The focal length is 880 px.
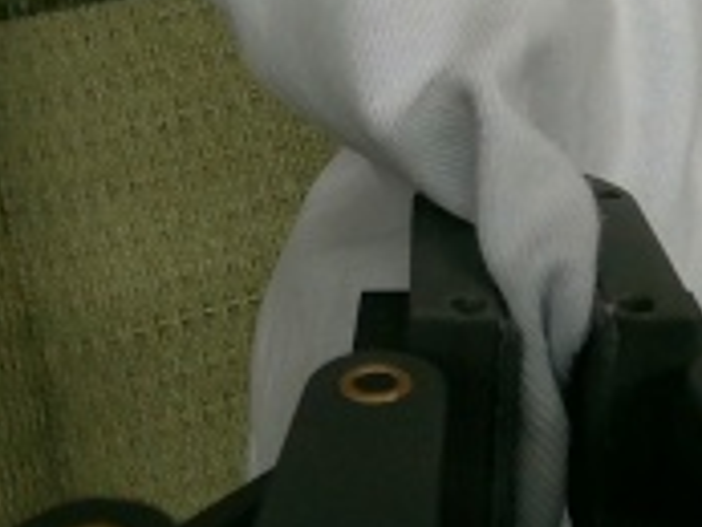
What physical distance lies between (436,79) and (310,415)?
0.040 metres

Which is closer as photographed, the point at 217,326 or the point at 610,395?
the point at 610,395

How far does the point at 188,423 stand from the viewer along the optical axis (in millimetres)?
449

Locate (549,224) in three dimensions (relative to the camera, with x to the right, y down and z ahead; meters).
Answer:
(0.020, -0.004, 0.087)

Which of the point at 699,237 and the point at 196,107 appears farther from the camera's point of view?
the point at 196,107

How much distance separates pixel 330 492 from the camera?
6.2cm

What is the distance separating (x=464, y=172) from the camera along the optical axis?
9.6 centimetres

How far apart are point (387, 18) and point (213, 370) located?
0.370 metres

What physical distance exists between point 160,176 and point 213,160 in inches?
1.09

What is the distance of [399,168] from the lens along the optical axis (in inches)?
3.95

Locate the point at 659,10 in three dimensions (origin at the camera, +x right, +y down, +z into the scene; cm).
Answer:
(4.9, -4.0, 13.3)

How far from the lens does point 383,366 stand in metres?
0.077

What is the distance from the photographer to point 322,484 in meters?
0.063

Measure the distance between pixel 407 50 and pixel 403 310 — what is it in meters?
0.028

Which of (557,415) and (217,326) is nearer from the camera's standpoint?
(557,415)

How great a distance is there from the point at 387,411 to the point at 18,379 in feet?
1.280

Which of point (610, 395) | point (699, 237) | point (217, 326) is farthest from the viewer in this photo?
point (217, 326)

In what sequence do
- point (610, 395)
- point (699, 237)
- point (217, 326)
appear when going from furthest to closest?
point (217, 326), point (699, 237), point (610, 395)

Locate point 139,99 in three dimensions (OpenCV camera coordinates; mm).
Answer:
(-107, -85, 456)

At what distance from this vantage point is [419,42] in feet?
0.307

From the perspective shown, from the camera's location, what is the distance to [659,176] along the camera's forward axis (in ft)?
0.433

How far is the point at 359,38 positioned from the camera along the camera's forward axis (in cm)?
9.5
